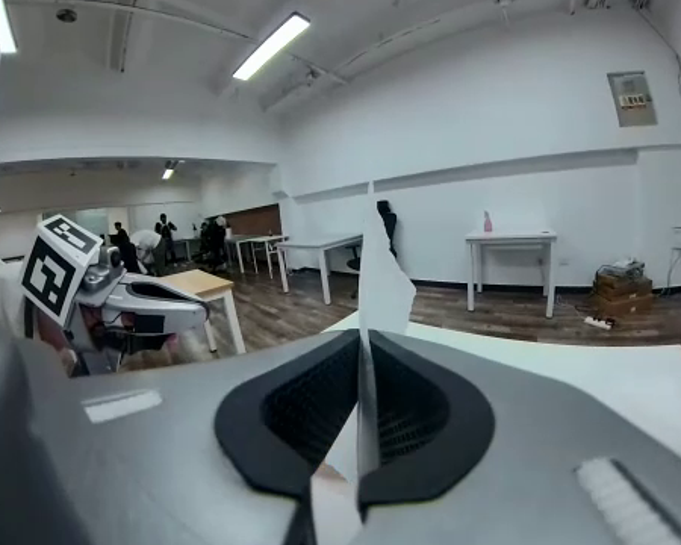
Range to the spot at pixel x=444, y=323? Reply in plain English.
It's about 6.1 ft away.
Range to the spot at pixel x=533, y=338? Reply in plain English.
It's about 4.3 ft away.
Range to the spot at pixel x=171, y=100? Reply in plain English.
It's about 7.0 ft away.
